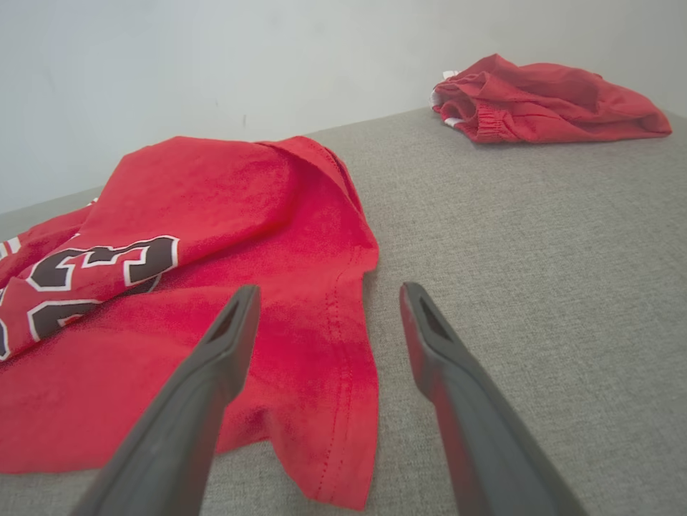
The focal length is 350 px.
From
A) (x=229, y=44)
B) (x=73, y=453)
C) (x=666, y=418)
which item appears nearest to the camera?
(x=666, y=418)

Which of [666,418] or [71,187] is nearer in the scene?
[666,418]

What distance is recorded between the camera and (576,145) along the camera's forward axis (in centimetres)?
28.3

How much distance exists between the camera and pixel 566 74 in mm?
276

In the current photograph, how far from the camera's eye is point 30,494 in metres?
0.142

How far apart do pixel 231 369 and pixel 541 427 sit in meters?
0.123

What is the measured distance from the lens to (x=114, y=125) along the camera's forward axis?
59.2cm

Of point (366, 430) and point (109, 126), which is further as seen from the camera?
point (109, 126)

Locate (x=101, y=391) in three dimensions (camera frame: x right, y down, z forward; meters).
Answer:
(-0.122, 0.067, 0.169)

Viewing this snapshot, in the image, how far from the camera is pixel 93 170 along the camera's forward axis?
628 millimetres

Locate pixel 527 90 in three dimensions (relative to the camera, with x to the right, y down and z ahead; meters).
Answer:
(0.147, -0.133, 0.286)

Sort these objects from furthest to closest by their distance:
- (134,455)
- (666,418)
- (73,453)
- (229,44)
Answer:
1. (229,44)
2. (73,453)
3. (666,418)
4. (134,455)

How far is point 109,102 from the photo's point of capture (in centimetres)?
57.3

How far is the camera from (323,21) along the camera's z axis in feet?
1.765

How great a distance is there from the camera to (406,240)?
8.75 inches

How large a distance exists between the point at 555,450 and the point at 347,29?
1.946 feet

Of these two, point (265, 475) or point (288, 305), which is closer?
point (265, 475)

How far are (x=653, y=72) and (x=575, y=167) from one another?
1.825 ft

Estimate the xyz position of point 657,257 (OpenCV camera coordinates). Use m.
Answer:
(0.166, 0.000, 0.181)

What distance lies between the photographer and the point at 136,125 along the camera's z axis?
0.595 metres

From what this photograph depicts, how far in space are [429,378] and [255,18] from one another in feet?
1.983

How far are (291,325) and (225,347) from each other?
0.096m

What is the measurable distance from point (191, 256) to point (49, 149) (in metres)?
0.594
